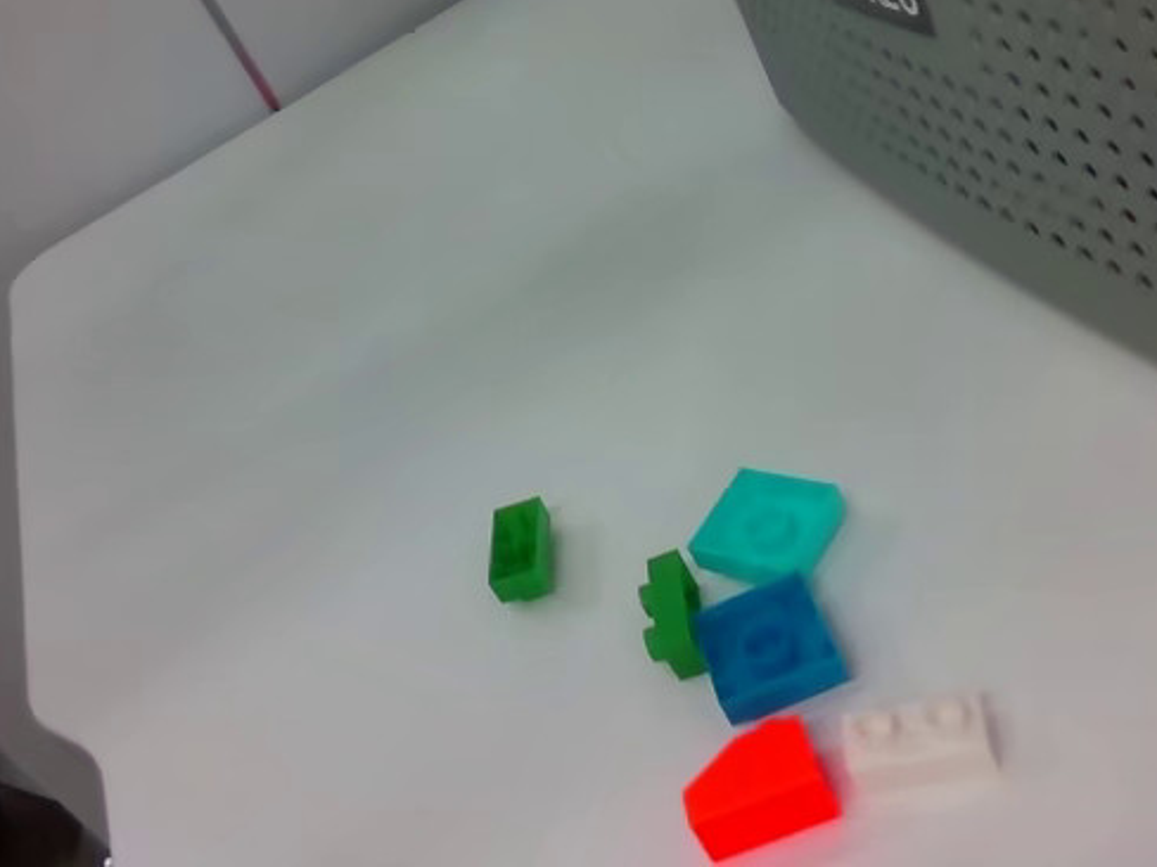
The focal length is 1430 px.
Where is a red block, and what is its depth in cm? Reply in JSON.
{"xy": [764, 787], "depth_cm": 32.4}
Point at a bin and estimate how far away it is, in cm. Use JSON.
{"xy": [1013, 15], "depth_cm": 33.6}
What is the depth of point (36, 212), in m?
0.829
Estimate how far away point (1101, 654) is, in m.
0.331
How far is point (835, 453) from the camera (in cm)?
41.8
